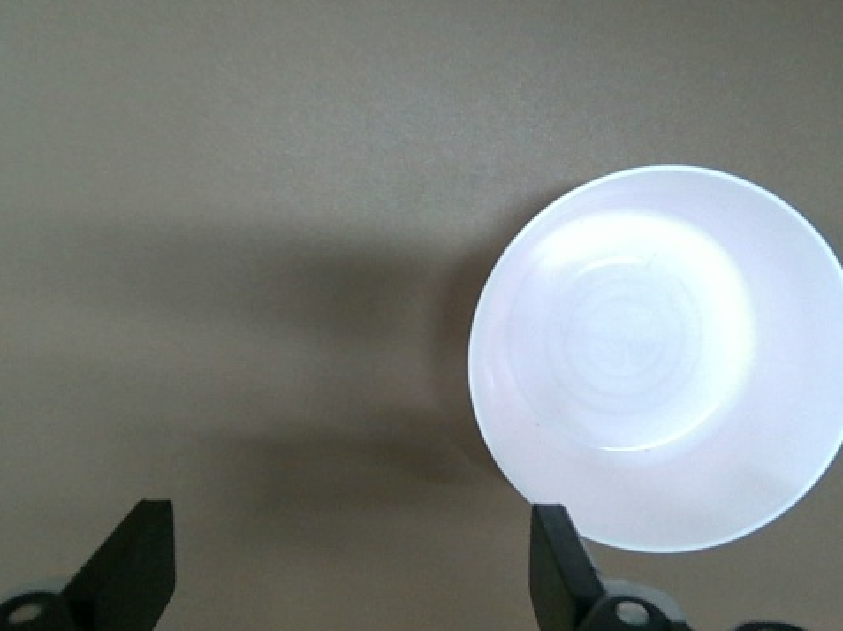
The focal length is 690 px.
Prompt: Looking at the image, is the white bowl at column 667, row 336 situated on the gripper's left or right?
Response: Right.

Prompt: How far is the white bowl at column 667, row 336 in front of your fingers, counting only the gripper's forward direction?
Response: 3.3 inches.

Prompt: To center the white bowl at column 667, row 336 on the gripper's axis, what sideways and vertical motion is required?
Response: Right by 4.2 inches and up by 1.1 inches.

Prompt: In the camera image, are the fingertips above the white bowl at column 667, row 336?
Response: No.

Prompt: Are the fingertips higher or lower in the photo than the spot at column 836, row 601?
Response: Higher.

